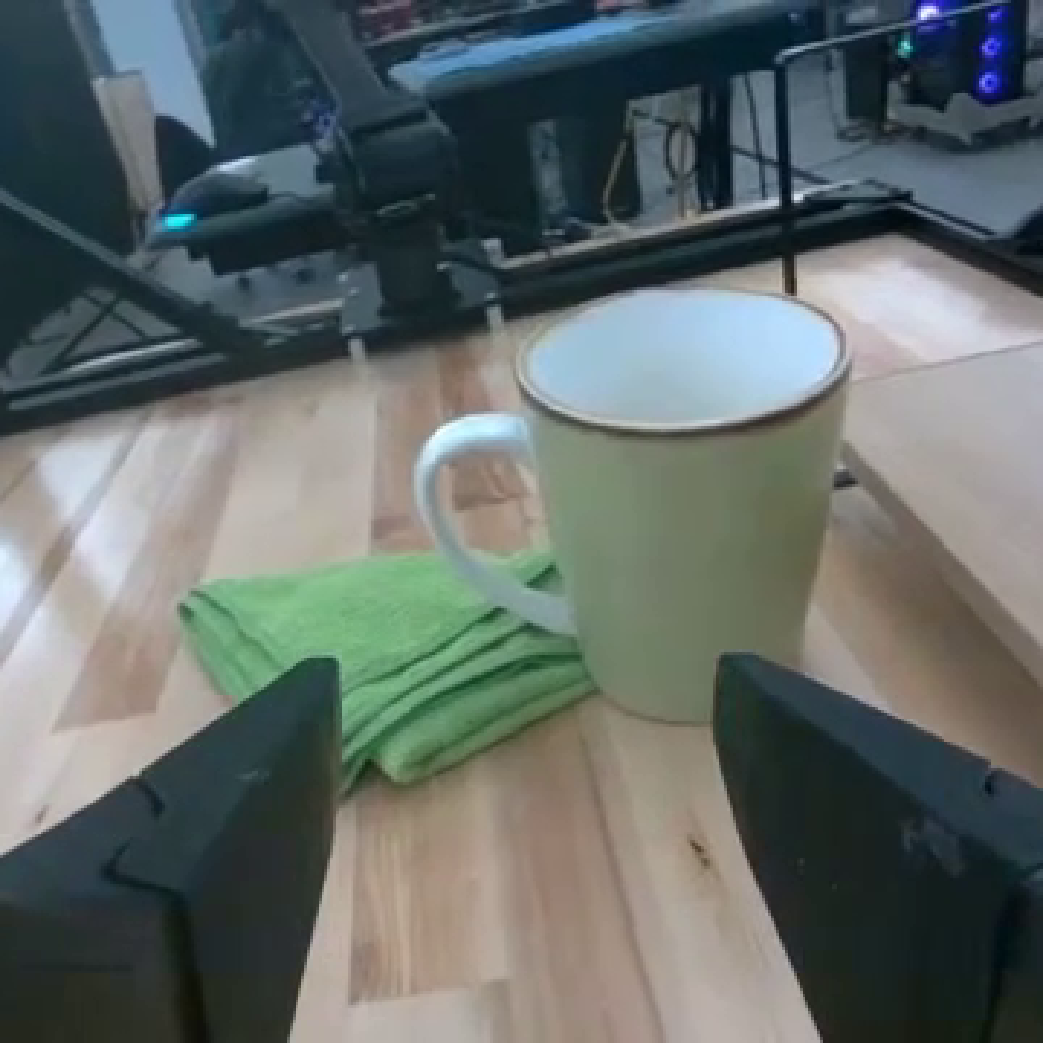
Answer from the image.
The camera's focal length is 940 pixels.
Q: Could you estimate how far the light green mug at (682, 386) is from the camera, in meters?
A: 0.302 meters
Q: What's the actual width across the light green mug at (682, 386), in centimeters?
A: 12.1 centimeters
